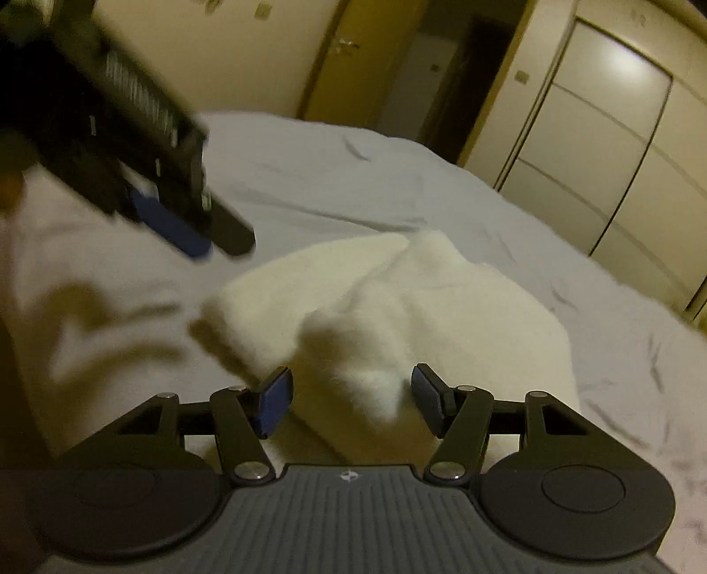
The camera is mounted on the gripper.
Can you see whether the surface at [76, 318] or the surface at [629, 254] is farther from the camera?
the surface at [629, 254]
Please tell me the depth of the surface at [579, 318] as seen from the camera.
0.525 meters
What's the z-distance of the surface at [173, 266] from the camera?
0.227 meters
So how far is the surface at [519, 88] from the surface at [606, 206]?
1.038 meters
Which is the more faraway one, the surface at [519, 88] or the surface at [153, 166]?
the surface at [519, 88]
